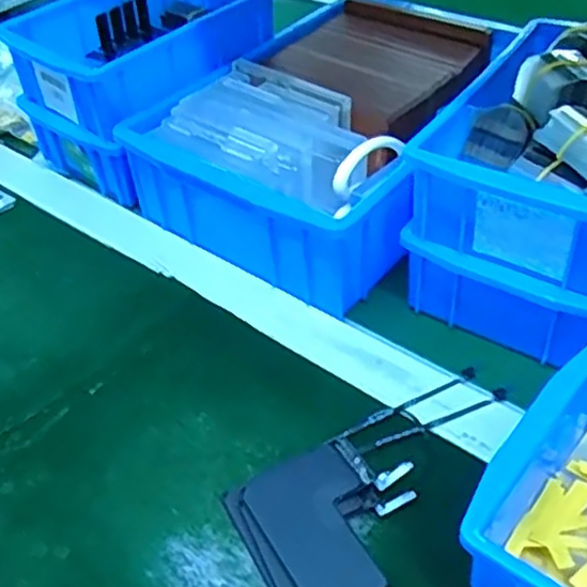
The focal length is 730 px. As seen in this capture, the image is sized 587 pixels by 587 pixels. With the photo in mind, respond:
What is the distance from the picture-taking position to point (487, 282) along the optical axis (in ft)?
1.389

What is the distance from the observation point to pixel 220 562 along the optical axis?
355mm

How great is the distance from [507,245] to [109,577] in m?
0.265

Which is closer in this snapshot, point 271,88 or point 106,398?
point 106,398

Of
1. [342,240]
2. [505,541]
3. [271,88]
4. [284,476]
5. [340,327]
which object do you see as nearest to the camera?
[505,541]

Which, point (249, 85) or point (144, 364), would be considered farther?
point (249, 85)

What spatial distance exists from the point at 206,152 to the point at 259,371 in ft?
0.523

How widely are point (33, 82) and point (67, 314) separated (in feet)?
0.691

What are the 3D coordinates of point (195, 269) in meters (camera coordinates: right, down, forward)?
(-0.071, -0.017, 0.522)

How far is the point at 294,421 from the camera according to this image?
41.3 cm

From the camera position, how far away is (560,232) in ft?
1.223

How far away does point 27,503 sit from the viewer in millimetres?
379

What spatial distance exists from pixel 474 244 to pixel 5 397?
0.288m

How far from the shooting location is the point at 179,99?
21.00 inches

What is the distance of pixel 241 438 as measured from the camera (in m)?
0.406

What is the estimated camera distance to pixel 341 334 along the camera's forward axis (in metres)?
0.479

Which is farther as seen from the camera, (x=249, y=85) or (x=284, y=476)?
(x=249, y=85)

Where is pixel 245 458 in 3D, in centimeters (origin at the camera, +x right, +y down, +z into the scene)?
(-2.6, 8.9, 39.8)

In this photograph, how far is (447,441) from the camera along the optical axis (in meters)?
0.399

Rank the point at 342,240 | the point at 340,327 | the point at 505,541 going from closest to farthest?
the point at 505,541 → the point at 342,240 → the point at 340,327

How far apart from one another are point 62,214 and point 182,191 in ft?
0.421

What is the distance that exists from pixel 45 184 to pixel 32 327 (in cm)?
18.4

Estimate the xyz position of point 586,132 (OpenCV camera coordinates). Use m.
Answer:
(0.150, -0.083, 0.381)
